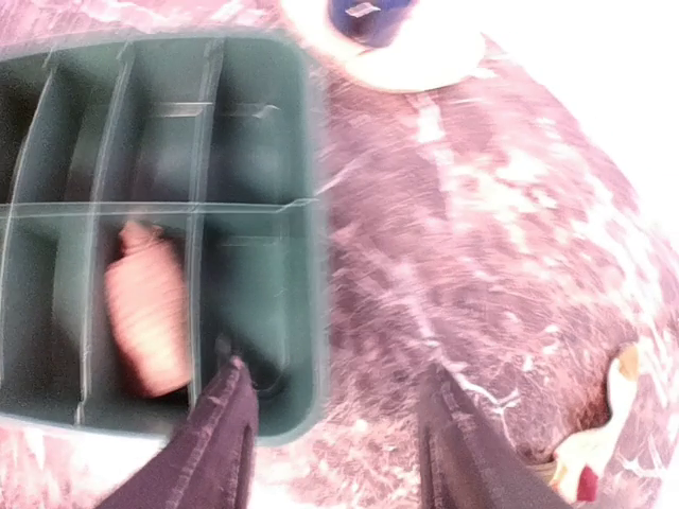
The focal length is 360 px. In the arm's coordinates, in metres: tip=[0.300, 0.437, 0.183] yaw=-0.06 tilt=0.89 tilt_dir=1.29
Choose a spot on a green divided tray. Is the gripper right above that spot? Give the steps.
Green divided tray: pixel (177, 133)
Where the gripper would land: (272, 359)
Gap right in the picture ≈ -0.083 m
Gap up in the picture ≈ 0.164 m
Picture right, in the arm's axes = (cos(yaw), sin(yaw)) = (cos(-0.06), sin(-0.06)) = (0.998, -0.060)
Picture up, in the arm's axes = (-sin(yaw), cos(yaw)) = (0.060, 0.998)
Move = gap right × picture right + gap up × picture up = -0.083 × (0.998, -0.060) + 0.164 × (0.060, 0.998) = (-0.073, 0.169) m
New position = tip + move = (0.300, 0.437) + (-0.073, 0.169) = (0.227, 0.606) m
Length of the move = √((-0.073)² + 0.169²) = 0.184 m
Lined up (within 0.02 m)? 0.184 ≥ 0.02, so no
